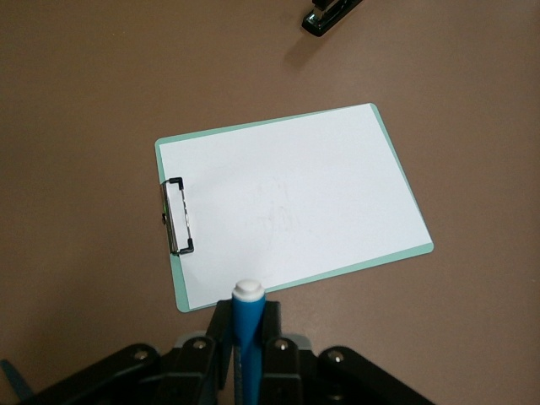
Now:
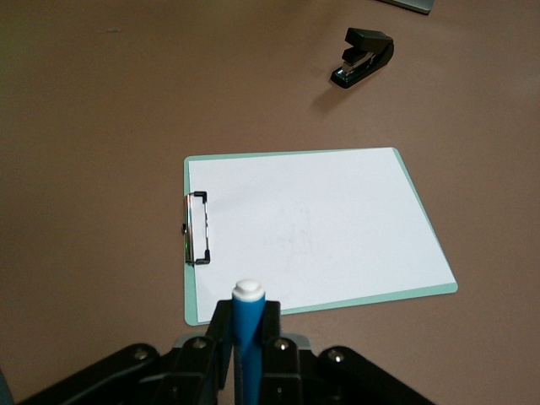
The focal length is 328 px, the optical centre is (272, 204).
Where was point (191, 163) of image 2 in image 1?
[162, 146]
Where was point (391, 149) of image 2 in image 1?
[369, 106]
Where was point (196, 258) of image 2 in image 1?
[180, 248]
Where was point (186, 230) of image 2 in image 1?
[167, 220]
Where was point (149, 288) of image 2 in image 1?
[139, 282]
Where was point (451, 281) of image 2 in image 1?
[428, 241]
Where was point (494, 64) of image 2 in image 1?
out of view
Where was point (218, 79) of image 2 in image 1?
[179, 41]
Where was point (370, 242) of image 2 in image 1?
[349, 211]
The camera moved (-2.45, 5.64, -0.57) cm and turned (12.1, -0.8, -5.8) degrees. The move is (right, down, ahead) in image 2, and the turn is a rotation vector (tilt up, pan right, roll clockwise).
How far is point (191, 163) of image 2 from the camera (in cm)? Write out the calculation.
Match in image 1: (162, 146)
Lens distortion: small
With the camera's turn undone = (162, 146) rotated by (-12.1, 0.8, 5.8) degrees = (172, 206)
Shift in y = 206 - 163 = 43 px
Pixels from centre = 206 - 204 = 2 px
Depth = (focal length * move down - pixels from centre * move ahead) / shift = (328 * 5.64 - 2 * (-0.57)) / 43 = (1849.92 - (-1.14)) / 43 = 1851.06 / 43 = 43.0 cm
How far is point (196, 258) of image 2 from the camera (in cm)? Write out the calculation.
Match in image 1: (180, 248)
Lens distortion: small
With the camera's turn undone = (180, 248) rotated by (-12.1, 0.8, 5.8) degrees = (173, 311)
Shift in y = 311 - 258 = 53 px
Pixels from centre = 311 - 204 = 107 px
Depth = (focal length * move down - pixels from centre * move ahead) / shift = (328 * 5.64 - 107 * (-0.57)) / 53 = (1849.92 - (-60.99)) / 53 = 1910.91 / 53 = 36.1 cm
